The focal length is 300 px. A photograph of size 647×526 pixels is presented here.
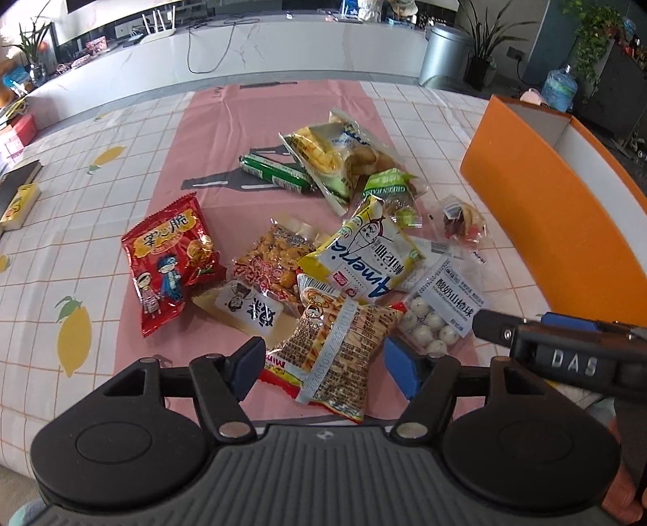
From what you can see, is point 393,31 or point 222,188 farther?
point 393,31

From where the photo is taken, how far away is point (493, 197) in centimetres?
30.7

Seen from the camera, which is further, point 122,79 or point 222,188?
point 122,79

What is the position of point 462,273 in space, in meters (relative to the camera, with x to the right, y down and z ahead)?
(0.128, 0.002, 0.260)

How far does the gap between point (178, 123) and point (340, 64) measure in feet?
4.719

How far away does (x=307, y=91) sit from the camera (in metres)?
0.436

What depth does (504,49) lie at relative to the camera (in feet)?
4.950

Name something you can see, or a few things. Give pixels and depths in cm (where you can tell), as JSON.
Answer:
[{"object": "checked lemon tablecloth", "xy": [80, 203], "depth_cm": 28.4}, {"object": "yellow box", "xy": [21, 203]}, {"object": "red packet", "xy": [170, 262], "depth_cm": 21.8}, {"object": "metal bin", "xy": [444, 51], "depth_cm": 120.0}, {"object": "white counter", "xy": [283, 45], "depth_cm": 126.5}, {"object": "striped peanut packet", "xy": [340, 343], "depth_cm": 17.0}]

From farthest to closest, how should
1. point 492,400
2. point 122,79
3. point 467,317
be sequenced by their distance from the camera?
point 122,79 > point 467,317 > point 492,400

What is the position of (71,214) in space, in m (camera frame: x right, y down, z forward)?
(-0.318, -0.071, 0.274)

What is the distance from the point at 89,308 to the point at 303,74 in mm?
1609

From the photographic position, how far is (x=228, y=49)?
1.215 metres

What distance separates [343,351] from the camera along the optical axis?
0.169 metres

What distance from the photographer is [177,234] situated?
0.235 meters

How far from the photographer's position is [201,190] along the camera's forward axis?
29.9 cm

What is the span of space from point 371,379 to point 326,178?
7.31 inches

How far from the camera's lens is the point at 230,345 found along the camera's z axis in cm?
21.6

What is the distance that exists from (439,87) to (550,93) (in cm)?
115.7
